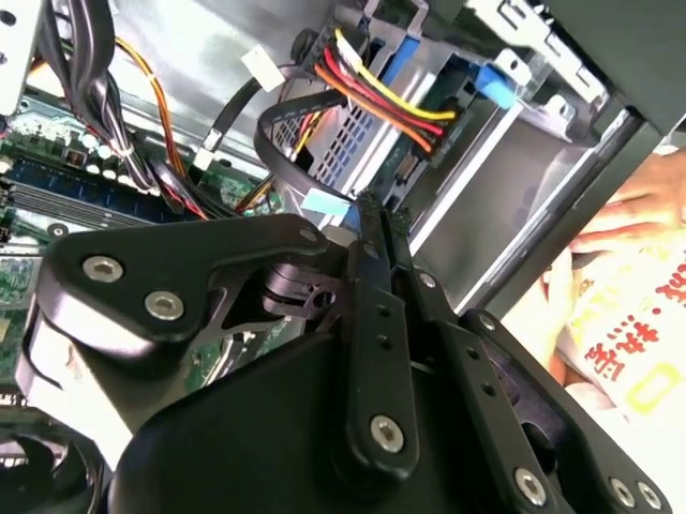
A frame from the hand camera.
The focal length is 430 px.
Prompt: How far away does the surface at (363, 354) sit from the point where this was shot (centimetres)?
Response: 7.6

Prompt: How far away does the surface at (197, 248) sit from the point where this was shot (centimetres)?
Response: 8.7

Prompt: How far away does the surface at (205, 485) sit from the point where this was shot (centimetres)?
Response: 5.3

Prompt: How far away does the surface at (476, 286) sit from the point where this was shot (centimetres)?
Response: 21.3

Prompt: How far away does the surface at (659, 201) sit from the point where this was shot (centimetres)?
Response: 38.9

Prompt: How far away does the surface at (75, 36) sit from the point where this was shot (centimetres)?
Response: 14.2

